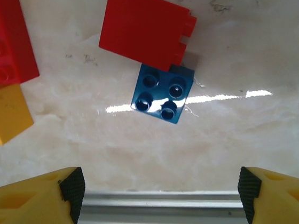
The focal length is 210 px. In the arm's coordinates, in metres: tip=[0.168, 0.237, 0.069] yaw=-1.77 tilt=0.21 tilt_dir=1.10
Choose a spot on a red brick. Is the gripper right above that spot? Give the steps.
Red brick: at (145, 26)
Spot straight below the gripper: (179, 114)
Error right in the image ≈ -0.014 m
Error up in the image ≈ 0.061 m
Image right, in the arm's axes = (cos(yaw), sin(yaw)) = (cos(-1.77), sin(-1.77)) = (-0.198, -0.980)
Image up, in the arm's axes = (-sin(yaw), cos(yaw)) = (0.980, -0.198)
Move = error right * image right + error up * image up = -0.014 * (-0.198, -0.980) + 0.061 * (0.980, -0.198) = (0.063, 0.002) m
Goal = tip + move = (0.168, 0.237) + (0.063, 0.002) = (0.231, 0.239) m
Length of the move = sqrt(0.063^2 + 0.002^2) = 0.063 m
Lined up (within 0.02 m)? 0.063 >= 0.02, so no
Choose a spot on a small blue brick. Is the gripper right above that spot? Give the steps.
Small blue brick: at (164, 93)
Spot straight below the gripper: (179, 114)
Error right in the image ≈ -0.007 m
Error up in the image ≈ 0.023 m
Image right, in the arm's axes = (cos(yaw), sin(yaw)) = (cos(-1.77), sin(-1.77)) = (-0.198, -0.980)
Image up, in the arm's axes = (-sin(yaw), cos(yaw)) = (0.980, -0.198)
Move = error right * image right + error up * image up = -0.007 * (-0.198, -0.980) + 0.023 * (0.980, -0.198) = (0.024, 0.002) m
Goal = tip + move = (0.168, 0.237) + (0.024, 0.002) = (0.192, 0.239) m
Length of the move = sqrt(0.024^2 + 0.002^2) = 0.024 m
Lined up (within 0.02 m)? 0.024 >= 0.02, so no
